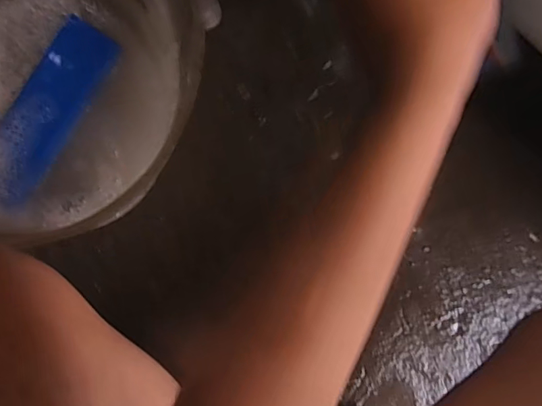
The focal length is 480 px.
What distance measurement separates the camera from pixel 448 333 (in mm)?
714

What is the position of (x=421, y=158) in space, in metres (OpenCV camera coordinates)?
(0.081, -0.022, 0.282)

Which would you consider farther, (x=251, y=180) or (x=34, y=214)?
(x=251, y=180)

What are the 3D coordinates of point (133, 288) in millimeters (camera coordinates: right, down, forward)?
(-182, 115, 603)

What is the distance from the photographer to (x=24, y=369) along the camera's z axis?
32.3cm

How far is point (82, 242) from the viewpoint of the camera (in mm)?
603

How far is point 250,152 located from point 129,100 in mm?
184

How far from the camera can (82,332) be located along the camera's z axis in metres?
0.378

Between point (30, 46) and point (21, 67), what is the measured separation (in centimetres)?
2.6

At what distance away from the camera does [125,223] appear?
0.619 metres

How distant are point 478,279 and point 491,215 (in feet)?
0.309

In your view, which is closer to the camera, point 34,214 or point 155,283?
point 34,214

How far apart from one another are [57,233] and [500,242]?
63.2cm

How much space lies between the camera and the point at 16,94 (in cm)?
52.6

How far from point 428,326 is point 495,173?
232mm

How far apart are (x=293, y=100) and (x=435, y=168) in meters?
0.442

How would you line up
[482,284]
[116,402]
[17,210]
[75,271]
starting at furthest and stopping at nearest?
[482,284], [75,271], [17,210], [116,402]

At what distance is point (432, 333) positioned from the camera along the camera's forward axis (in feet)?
2.318

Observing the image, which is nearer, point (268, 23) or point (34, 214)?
point (34, 214)

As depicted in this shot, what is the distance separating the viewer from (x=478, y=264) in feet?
2.414

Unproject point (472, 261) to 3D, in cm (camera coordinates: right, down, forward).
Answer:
(28.8, 9.1, 73.3)

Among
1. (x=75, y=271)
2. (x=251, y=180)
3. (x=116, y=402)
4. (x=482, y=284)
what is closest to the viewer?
(x=116, y=402)

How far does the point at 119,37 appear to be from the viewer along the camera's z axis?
557 millimetres
